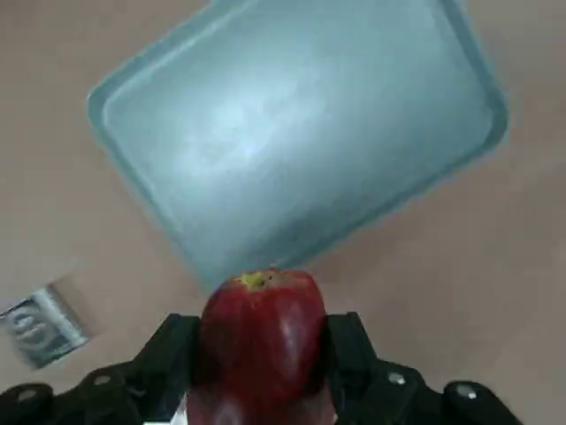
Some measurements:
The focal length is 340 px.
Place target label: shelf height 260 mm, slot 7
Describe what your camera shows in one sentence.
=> A black gripper holds a red apple near a blue-grey tray on a tan surface, with a small shiny packet off to the left.
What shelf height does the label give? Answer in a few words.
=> 260 mm
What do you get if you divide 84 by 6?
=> Dividing 84 by 6 gives 14.
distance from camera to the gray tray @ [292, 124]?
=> about 13.3 inches
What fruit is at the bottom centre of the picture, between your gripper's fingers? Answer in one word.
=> Apple
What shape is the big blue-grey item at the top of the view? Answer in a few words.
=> Rectangle with rounded corners
